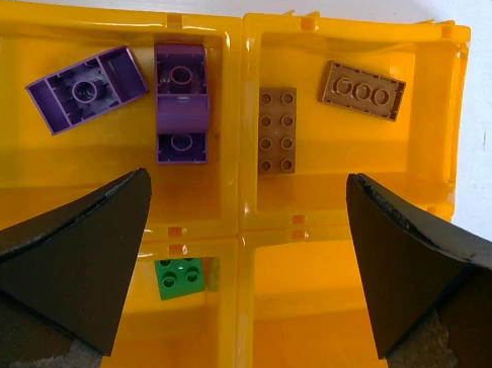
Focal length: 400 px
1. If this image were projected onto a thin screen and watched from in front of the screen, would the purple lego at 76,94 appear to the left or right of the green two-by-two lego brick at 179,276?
left
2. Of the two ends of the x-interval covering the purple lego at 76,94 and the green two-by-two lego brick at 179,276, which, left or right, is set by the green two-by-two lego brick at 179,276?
right
